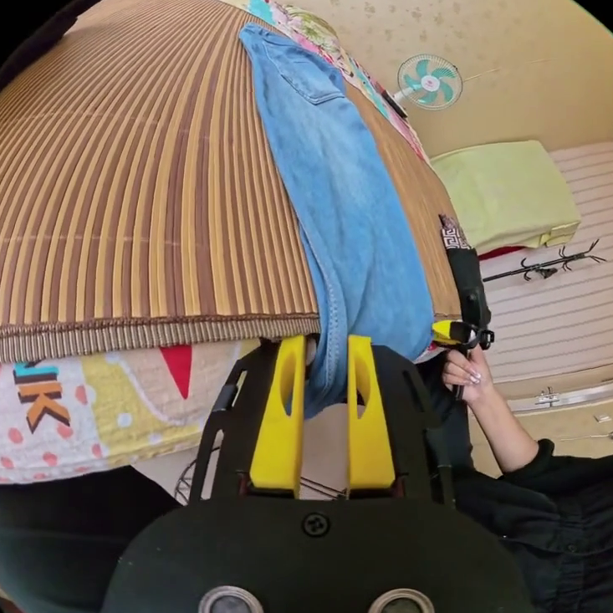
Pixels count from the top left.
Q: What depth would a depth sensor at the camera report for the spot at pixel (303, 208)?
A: Roughly 209 mm from the viewpoint.
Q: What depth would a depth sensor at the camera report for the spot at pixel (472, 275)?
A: Roughly 709 mm from the viewpoint.
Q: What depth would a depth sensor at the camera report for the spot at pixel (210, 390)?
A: Roughly 127 mm from the viewpoint.
